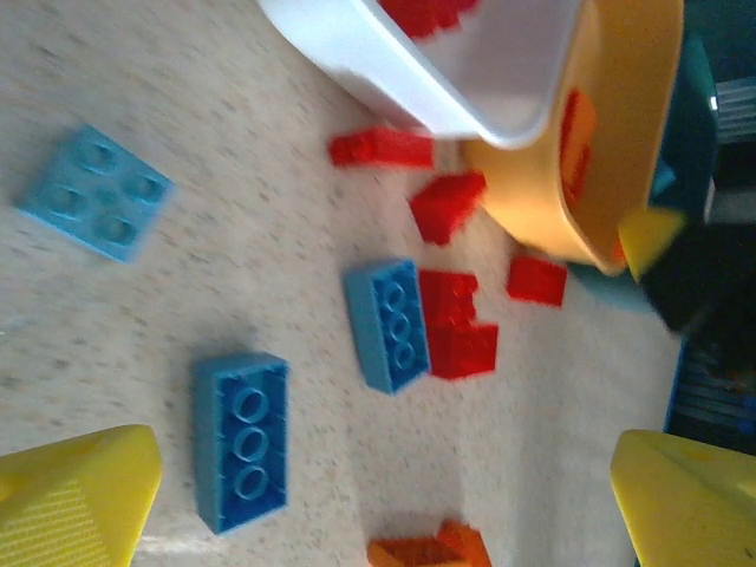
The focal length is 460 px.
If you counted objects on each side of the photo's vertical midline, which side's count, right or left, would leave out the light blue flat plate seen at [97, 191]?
Right
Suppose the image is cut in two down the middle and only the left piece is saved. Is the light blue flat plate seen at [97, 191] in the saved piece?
Yes
